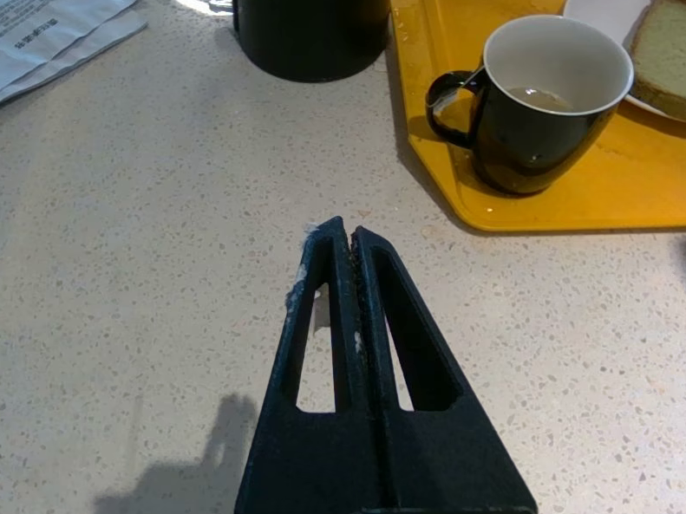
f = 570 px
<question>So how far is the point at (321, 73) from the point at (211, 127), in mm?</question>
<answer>Approx. 103 millimeters.</answer>
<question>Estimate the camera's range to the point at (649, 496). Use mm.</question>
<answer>Approx. 323 millimeters.</answer>
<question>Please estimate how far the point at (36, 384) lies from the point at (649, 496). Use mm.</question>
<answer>Approx. 365 millimeters.</answer>
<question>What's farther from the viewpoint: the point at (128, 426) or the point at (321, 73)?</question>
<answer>The point at (321, 73).</answer>
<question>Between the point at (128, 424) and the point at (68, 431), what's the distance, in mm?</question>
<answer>Approx. 37 millimeters.</answer>
